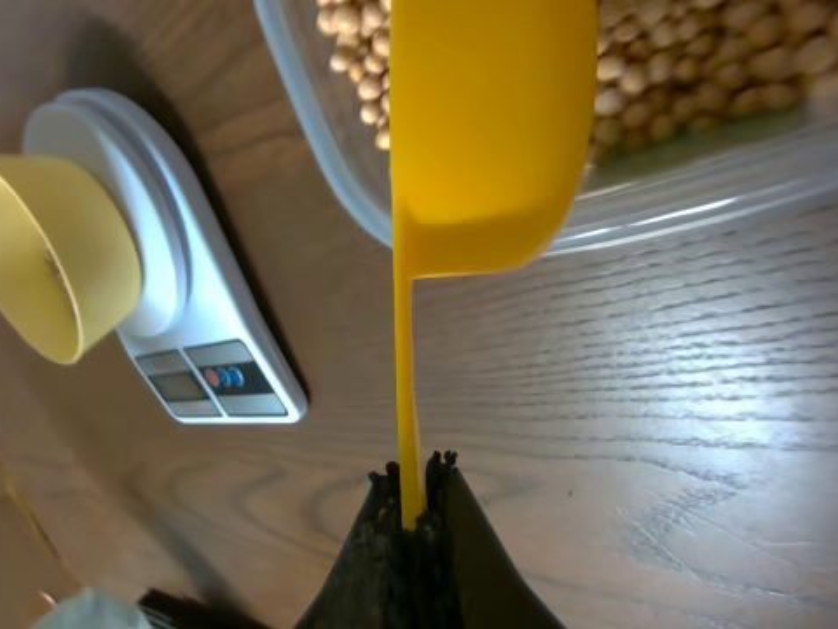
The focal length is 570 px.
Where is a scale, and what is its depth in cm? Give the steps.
Position in the image: (194, 334)
Endpoints: (71, 91), (243, 423)
Size in pixels = √((243 - 71)² + (423 - 91)²) = 374 px
Physical size ≈ 21.7 cm
Distance from the camera = focal length × physical size / size in pixels = 570 × 21.7 / 374 = 33.1 cm
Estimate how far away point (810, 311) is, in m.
0.173
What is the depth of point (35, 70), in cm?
36.6
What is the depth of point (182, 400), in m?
0.403
